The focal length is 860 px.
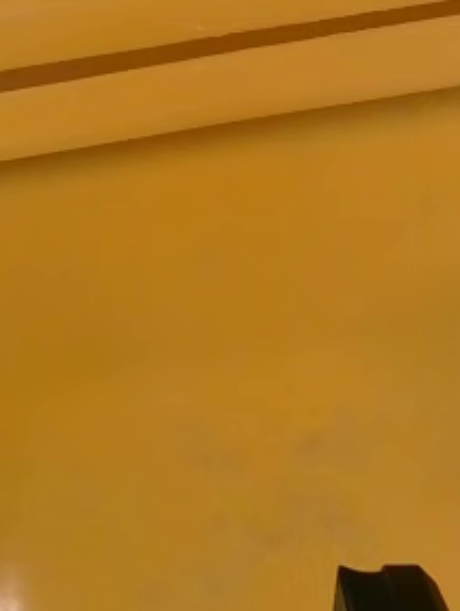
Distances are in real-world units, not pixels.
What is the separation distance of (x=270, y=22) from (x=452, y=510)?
181mm

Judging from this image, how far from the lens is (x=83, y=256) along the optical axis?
0.848 ft

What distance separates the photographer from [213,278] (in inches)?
10.35

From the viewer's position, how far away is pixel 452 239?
0.262m

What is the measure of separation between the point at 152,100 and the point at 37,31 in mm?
29

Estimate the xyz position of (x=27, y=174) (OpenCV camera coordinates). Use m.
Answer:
(-0.060, -0.039, 0.249)

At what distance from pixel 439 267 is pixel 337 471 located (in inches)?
2.88

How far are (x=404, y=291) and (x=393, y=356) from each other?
0.069 feet

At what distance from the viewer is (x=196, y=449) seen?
0.926 ft

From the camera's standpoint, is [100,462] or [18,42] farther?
[100,462]

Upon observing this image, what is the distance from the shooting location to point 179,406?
0.277 m

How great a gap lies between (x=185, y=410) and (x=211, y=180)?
0.074 metres

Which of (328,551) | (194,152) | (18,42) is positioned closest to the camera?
(18,42)

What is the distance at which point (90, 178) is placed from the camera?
0.250 meters

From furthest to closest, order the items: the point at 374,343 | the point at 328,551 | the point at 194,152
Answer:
the point at 328,551
the point at 374,343
the point at 194,152

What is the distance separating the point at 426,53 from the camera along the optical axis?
18.1 centimetres

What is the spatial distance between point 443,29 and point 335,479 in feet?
0.516

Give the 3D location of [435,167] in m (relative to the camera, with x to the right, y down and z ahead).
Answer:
(0.060, -0.041, 0.254)

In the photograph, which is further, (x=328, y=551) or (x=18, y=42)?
(x=328, y=551)

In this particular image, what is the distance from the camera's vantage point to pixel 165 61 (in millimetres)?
179

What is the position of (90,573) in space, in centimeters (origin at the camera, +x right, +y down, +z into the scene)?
(-4.7, 8.8, 29.6)

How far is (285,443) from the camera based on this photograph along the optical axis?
0.928ft

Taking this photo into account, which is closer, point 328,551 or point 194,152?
point 194,152
